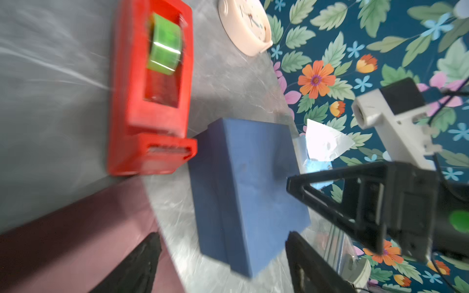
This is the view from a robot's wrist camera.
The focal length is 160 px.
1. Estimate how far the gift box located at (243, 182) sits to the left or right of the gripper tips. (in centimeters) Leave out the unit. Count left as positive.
-1.7
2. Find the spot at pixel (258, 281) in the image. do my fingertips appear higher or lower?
higher
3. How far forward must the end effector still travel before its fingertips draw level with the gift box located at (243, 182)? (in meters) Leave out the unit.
0.059
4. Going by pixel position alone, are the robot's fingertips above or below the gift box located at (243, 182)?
below
